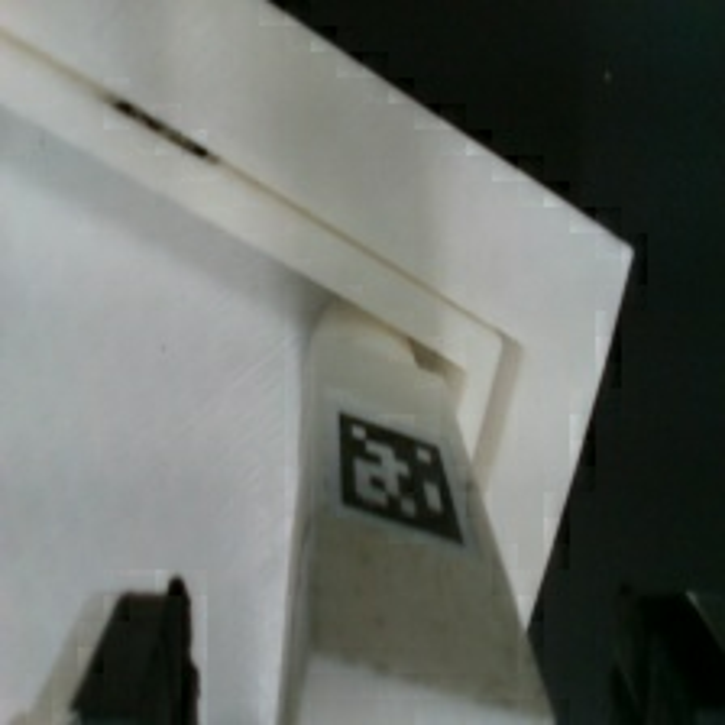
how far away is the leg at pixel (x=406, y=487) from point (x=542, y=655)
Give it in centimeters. Around 11.0 cm.
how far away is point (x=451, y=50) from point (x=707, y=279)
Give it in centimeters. Around 8.7 cm.
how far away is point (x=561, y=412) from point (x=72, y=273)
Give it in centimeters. Around 12.4 cm.
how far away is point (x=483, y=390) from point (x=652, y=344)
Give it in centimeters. Around 6.7 cm.
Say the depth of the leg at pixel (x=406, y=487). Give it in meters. Around 0.085 m.
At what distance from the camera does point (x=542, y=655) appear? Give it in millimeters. Around 172 mm.
